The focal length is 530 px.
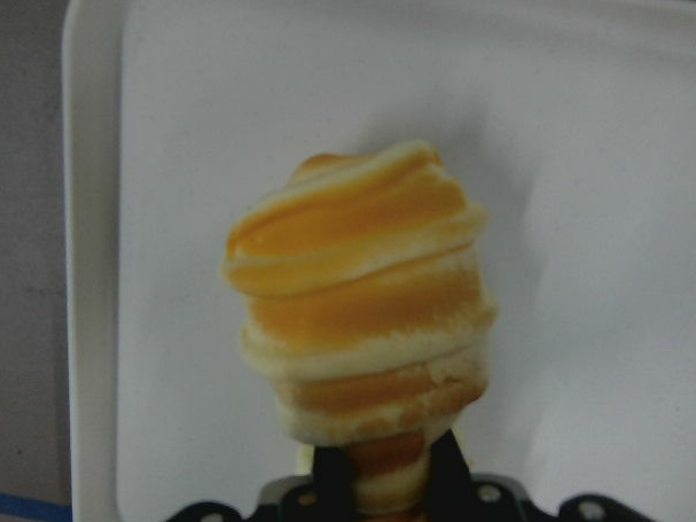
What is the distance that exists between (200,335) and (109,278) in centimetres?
3.3

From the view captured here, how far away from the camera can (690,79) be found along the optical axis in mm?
141

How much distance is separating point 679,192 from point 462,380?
0.085 metres

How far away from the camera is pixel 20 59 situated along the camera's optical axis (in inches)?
5.69

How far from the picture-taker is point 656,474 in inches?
7.23

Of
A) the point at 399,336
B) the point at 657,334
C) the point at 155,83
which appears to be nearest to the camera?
the point at 399,336

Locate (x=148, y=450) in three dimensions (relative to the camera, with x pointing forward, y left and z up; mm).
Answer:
(184, 69, -66)

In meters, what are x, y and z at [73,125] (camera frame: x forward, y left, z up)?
(0.140, 0.073, 0.036)

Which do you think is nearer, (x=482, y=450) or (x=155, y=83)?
(x=155, y=83)

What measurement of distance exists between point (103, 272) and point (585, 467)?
0.171 metres

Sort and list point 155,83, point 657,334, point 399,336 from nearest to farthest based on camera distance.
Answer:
point 399,336 → point 155,83 → point 657,334

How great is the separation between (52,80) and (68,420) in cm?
11.3

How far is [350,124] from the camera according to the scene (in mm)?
147

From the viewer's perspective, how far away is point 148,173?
0.500 ft

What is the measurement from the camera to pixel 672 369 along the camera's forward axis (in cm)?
17.0

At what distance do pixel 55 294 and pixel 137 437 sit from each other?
56 mm

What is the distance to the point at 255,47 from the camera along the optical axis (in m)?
0.140

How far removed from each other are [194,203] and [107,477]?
0.348ft

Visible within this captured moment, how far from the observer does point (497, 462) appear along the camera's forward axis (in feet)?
0.600

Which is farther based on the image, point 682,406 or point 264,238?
point 682,406

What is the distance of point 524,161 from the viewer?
0.489 ft

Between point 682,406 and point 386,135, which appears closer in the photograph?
point 386,135

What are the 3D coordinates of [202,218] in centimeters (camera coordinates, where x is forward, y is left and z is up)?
(15.7, 4.3, 1.2)
